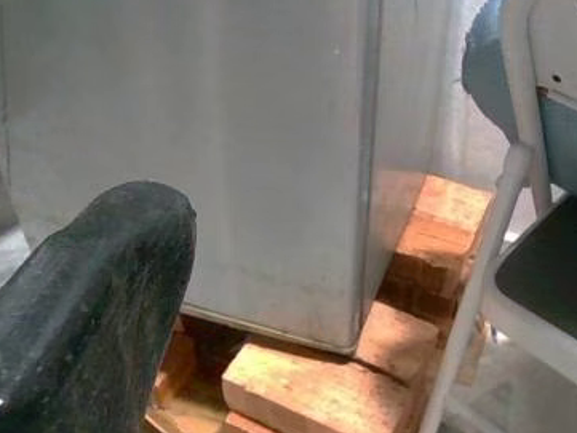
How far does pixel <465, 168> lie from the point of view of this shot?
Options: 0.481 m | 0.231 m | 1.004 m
1.004 m
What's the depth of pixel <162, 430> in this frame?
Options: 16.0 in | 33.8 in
33.8 in
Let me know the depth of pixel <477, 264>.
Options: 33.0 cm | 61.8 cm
61.8 cm
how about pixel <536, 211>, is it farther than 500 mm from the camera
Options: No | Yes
Yes
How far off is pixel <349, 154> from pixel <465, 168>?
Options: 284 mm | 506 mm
506 mm
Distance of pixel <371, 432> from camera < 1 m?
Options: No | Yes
Yes
